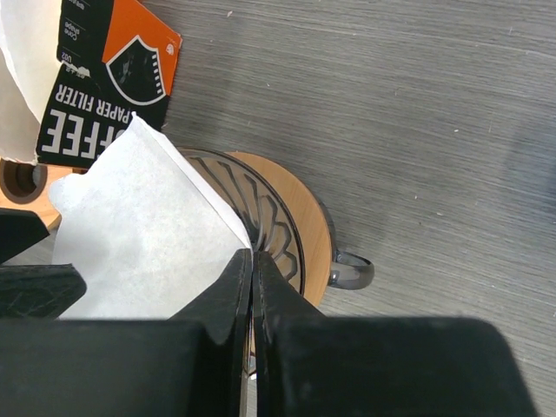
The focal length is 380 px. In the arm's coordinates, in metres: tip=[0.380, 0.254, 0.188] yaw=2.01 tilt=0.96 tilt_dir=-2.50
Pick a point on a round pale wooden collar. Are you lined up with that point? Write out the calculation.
Round pale wooden collar: pixel (297, 197)
Spot straight below the gripper: (311, 245)
Error right in the picture ≈ 0.007 m (as if seen from straight overhead; perspective puts the point's pixel left of the landing spot)
Error up in the picture ≈ 0.030 m
Picture right, in the arm's axes = (cos(yaw), sin(yaw)) = (cos(2.01), sin(2.01)) = (-0.425, 0.905)
Picture up, in the arm's axes = (-sin(yaw), cos(yaw)) = (-0.905, -0.425)
Move = error right × picture right + error up × picture up = 0.007 × (-0.425, 0.905) + 0.030 × (-0.905, -0.425) = (-0.030, -0.006) m
Goal = tip + move = (0.380, 0.254) + (-0.030, -0.006) = (0.350, 0.248) m
Length of the move = √((-0.030)² + (-0.006)²) = 0.031 m
Lined up (within 0.02 m)? 0.031 ≥ 0.02, so no
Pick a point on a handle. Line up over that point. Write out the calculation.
Handle: pixel (351, 268)
Spot straight below the gripper: (311, 245)
Error right in the picture ≈ 0.034 m
Error up in the picture ≈ -0.012 m
Picture right, in the arm's axes = (cos(yaw), sin(yaw)) = (cos(2.01), sin(2.01)) = (-0.425, 0.905)
Picture up, in the arm's axes = (-sin(yaw), cos(yaw)) = (-0.905, -0.425)
Move = error right × picture right + error up × picture up = 0.034 × (-0.425, 0.905) + (-0.012) × (-0.905, -0.425) = (-0.004, 0.036) m
Goal = tip + move = (0.380, 0.254) + (-0.004, 0.036) = (0.376, 0.290) m
Length of the move = √((-0.004)² + 0.036²) = 0.036 m
Lined up before the move (within 0.02 m)? 0.036 ≥ 0.02, so no
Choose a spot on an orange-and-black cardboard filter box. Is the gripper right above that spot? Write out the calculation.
Orange-and-black cardboard filter box: pixel (118, 45)
Spot straight below the gripper: (311, 245)
Error right in the picture ≈ -0.128 m
Error up in the picture ≈ 0.148 m
Picture right, in the arm's axes = (cos(yaw), sin(yaw)) = (cos(2.01), sin(2.01)) = (-0.425, 0.905)
Picture up, in the arm's axes = (-sin(yaw), cos(yaw)) = (-0.905, -0.425)
Move = error right × picture right + error up × picture up = -0.128 × (-0.425, 0.905) + 0.148 × (-0.905, -0.425) = (-0.080, -0.179) m
Goal = tip + move = (0.380, 0.254) + (-0.080, -0.179) = (0.300, 0.075) m
Length of the move = √((-0.080)² + (-0.179)²) = 0.196 m
Lined up (within 0.02 m)? 0.196 ≥ 0.02, so no
